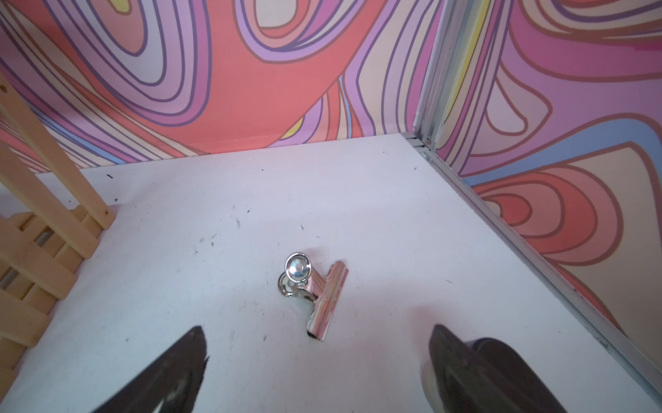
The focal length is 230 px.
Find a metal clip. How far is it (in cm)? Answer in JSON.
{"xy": [302, 283], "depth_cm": 19.4}
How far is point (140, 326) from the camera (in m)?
0.186
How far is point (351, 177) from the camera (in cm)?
32.6
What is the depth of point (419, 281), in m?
0.217
